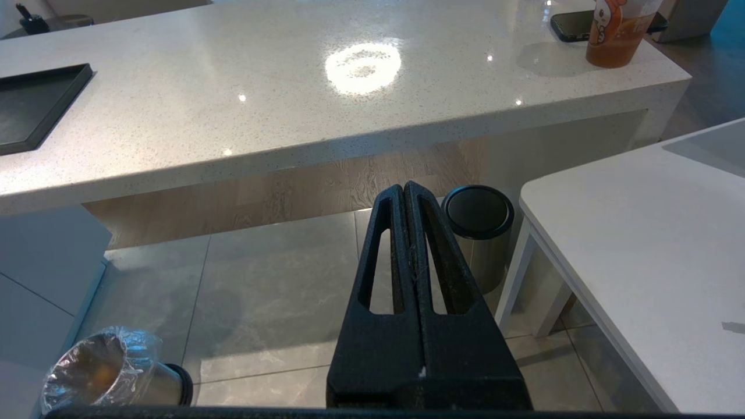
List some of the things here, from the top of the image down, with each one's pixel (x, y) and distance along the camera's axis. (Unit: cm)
1. black smartphone: [571, 27], 57.9 cm
2. white table: [213, 92], 60.7 cm
3. black tray: [31, 105], 64.4 cm
4. trash can with lid: [483, 215], 104.1 cm
5. white table: [650, 240], 44.0 cm
6. trash can with lid: [116, 365], 97.8 cm

